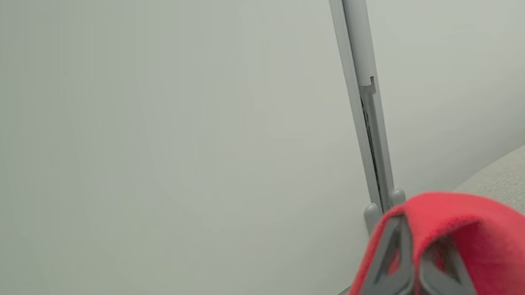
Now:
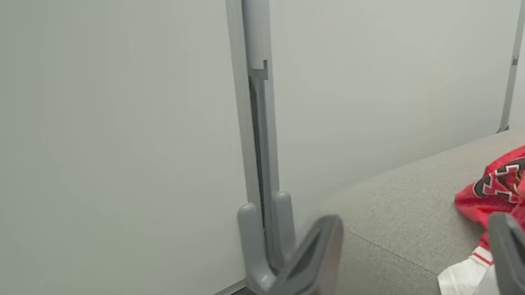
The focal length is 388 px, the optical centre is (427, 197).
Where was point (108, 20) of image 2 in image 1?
[252, 72]
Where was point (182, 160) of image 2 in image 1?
[318, 176]
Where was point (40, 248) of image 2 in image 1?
[228, 262]
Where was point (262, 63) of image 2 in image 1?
[369, 80]
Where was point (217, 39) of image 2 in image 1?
[333, 67]
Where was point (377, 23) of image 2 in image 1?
[463, 16]
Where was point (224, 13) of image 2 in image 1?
[335, 42]
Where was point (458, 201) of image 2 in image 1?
out of view
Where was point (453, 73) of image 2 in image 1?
out of view
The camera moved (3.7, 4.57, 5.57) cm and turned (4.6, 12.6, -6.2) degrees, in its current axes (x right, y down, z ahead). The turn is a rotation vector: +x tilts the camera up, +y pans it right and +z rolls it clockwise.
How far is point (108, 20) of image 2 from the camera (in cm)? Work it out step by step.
Same point in image 1: (252, 72)
Lens distortion: too large to triangulate
Estimated depth ≈ 48.0 cm
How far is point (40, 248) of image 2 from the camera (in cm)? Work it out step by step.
Same point in image 1: (228, 262)
Lens distortion: too large to triangulate
Estimated depth ≈ 49.1 cm
